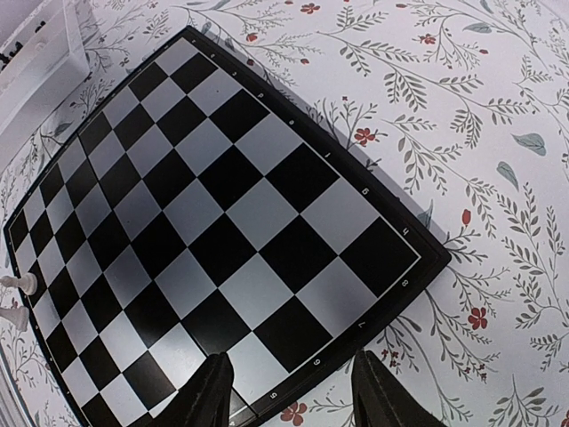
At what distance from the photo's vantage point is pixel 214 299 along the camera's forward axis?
165 millimetres

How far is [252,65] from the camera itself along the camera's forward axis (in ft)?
0.734

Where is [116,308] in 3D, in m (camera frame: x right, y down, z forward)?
(-0.114, 0.065, 0.175)

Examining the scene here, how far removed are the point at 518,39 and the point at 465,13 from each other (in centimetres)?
5.6

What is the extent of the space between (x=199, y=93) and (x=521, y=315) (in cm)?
26.9

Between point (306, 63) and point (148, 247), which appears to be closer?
point (148, 247)

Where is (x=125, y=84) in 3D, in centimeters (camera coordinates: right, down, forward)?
(-14.2, -11.3, 22.6)

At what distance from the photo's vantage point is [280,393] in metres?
0.147

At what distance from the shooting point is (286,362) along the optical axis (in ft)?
0.494

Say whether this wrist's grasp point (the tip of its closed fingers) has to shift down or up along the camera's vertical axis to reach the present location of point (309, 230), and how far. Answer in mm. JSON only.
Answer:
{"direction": "up", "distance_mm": 42}

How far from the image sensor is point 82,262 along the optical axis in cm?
18.8

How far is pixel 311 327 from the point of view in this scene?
6.04 inches

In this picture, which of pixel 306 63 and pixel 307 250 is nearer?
pixel 307 250

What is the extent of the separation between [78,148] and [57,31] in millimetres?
291

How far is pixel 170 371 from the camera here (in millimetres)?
159

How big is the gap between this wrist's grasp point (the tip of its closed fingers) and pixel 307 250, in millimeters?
78

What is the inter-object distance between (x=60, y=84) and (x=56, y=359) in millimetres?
275

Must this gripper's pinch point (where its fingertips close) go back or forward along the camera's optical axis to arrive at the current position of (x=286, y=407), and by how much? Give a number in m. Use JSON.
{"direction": "forward", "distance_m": 0.051}

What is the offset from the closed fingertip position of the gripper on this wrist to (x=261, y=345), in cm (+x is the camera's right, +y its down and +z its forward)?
(-1.5, 2.1, 6.2)

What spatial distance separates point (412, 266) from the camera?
0.498 feet

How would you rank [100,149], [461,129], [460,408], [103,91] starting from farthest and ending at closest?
1. [103,91]
2. [100,149]
3. [461,129]
4. [460,408]

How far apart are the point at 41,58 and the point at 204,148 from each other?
36.0 centimetres

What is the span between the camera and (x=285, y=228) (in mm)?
169

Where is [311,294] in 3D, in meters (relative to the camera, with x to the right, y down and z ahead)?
(0.014, 0.044, 0.157)

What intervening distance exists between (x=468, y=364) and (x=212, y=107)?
0.237 meters

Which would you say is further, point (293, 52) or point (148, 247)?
point (293, 52)

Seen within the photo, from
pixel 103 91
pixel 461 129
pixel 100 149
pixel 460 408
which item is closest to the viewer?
pixel 460 408
